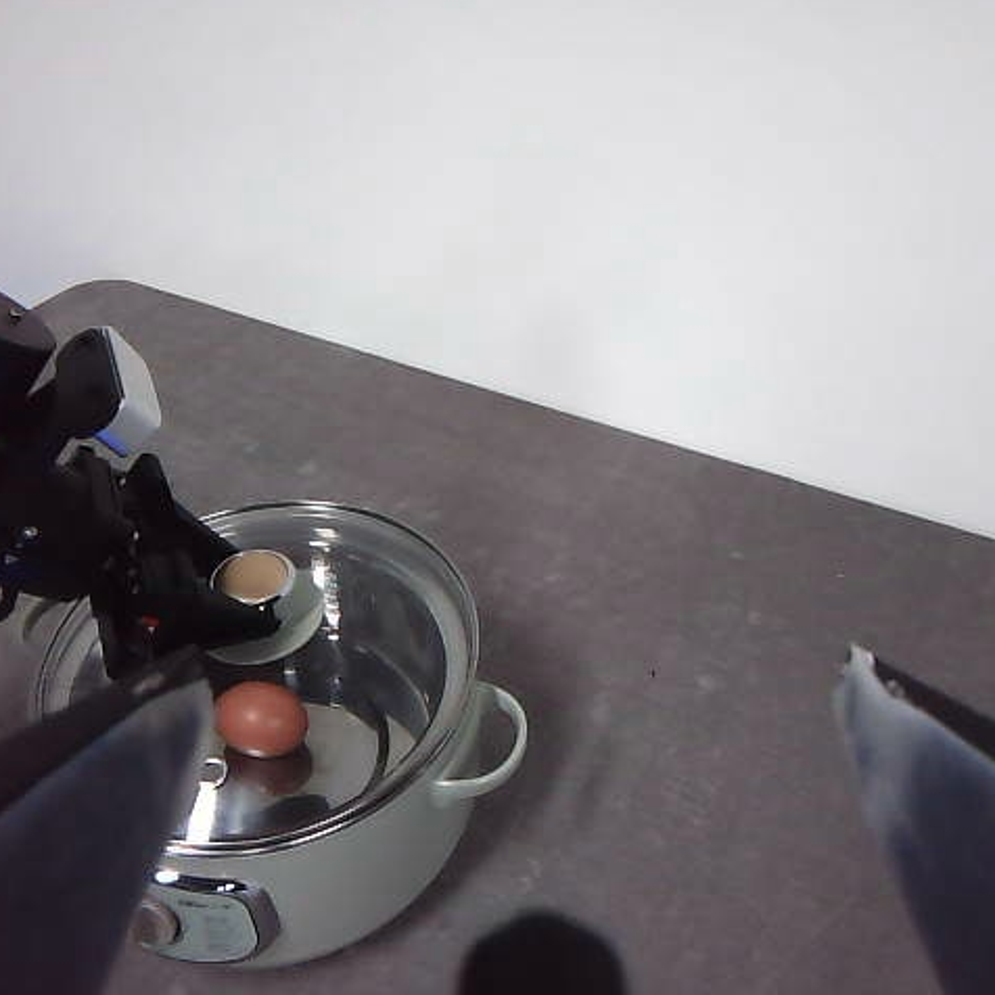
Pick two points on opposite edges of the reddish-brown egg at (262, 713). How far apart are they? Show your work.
Physical size ≈ 4.3 cm
Edges: (262, 682), (262, 757)
Size in the image = 757 − 682 = 75 px
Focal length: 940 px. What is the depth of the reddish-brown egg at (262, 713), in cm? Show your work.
Distance from the camera = focal length × physical size ÷ size in the image = 940 × 4.3 ÷ 75 = 53.9 cm
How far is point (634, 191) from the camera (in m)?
0.806
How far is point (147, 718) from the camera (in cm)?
10.9
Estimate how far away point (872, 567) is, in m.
0.816
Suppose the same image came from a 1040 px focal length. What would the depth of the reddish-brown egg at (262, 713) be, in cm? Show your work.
Distance from the camera = focal length × physical size ÷ size in the image = 1040 × 4.3 ÷ 75 = 59.6 cm
